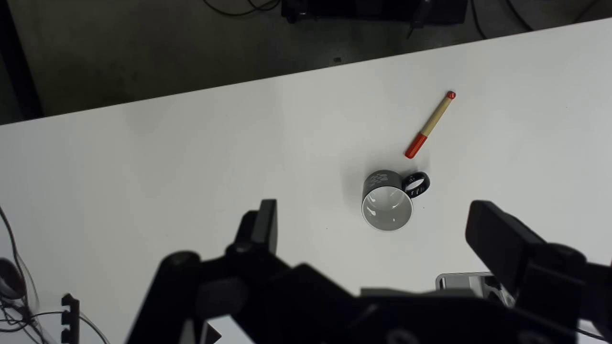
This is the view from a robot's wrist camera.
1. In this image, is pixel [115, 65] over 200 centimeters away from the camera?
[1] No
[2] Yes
[1] No
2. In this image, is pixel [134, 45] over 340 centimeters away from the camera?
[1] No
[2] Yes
[1] No
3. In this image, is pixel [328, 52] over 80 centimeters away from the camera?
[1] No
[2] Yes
[2] Yes
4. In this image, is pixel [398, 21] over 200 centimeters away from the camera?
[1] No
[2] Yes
[1] No
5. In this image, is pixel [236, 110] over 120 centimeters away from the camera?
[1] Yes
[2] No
[2] No
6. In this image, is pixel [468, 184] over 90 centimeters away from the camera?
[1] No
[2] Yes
[1] No
